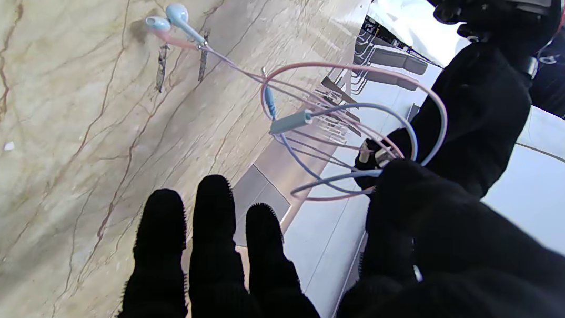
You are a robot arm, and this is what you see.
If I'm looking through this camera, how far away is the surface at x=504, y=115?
18.0 centimeters.
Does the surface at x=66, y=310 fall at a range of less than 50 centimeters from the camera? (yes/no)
Yes.
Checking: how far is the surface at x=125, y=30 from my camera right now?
18.6 centimeters.
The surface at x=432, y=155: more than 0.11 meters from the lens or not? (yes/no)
Yes.
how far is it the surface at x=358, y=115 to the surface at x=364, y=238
44.6 centimeters.
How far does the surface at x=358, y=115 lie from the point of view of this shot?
93.1 centimeters.
